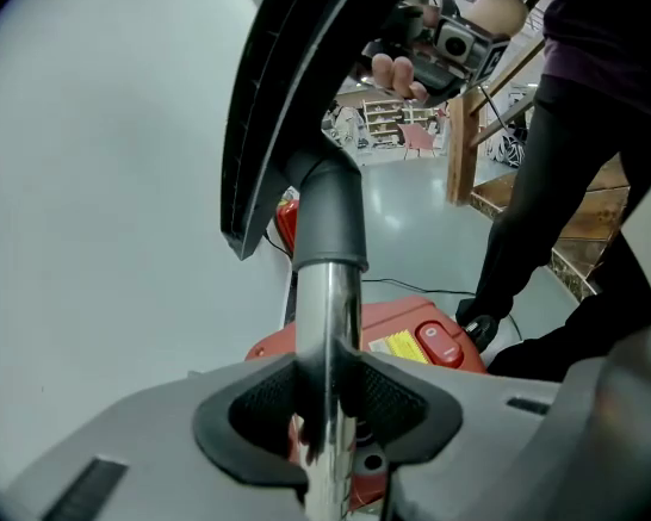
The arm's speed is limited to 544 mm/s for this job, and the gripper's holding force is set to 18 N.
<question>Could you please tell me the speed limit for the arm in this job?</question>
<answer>The arm's speed limit is 544 mm/s.</answer>
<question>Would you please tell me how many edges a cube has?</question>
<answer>Twelve edges</answer>
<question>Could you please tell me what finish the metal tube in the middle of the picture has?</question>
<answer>Shiny and mirror-like</answer>
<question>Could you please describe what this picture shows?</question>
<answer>A gripper is around a shiny metal tube with a dark fitting on top, with a red machine behind it and a person in dark trousers standing near some wooden steps.</answer>
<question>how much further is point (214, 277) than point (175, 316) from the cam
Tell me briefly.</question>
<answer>Just about 11.3 cm.</answer>
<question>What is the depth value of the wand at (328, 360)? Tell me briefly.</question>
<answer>It's about 9.1 cm away.</answer>
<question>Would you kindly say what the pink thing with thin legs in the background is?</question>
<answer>A chair</answer>
